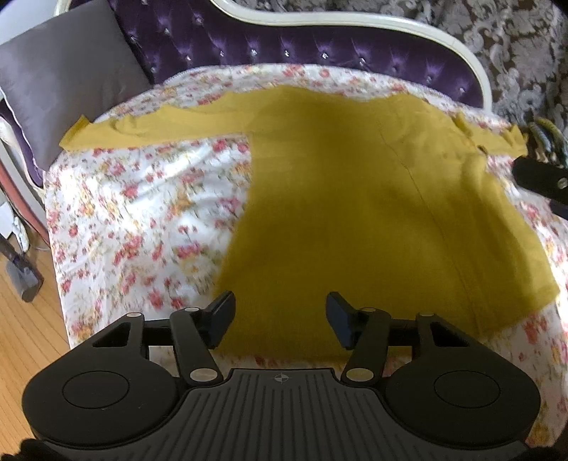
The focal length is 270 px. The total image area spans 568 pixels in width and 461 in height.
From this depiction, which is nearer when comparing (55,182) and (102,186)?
(102,186)

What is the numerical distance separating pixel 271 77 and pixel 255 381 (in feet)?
1.98

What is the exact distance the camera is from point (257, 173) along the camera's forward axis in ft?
0.98

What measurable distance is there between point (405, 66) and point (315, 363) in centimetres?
68.2

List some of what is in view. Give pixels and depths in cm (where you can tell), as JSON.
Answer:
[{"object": "grey cushion", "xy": [60, 78]}, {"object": "floral sheet", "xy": [141, 219], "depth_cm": 31.0}]

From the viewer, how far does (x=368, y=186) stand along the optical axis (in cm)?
28.3

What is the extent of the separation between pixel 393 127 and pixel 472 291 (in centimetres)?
29.4

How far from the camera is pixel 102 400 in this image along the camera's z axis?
0.04 m

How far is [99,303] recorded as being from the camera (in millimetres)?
267

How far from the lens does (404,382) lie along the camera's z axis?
54mm

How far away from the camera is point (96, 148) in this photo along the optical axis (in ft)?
1.23

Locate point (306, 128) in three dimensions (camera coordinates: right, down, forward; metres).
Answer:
(0.039, -0.157, 0.364)

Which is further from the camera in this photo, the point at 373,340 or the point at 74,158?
the point at 74,158

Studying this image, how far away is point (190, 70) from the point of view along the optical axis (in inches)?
23.55

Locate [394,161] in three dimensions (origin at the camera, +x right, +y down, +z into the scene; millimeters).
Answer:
(151, -99, 317)

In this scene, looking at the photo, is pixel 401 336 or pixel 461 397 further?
pixel 401 336

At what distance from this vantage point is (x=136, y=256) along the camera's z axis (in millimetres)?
280

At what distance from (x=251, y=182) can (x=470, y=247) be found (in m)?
0.25
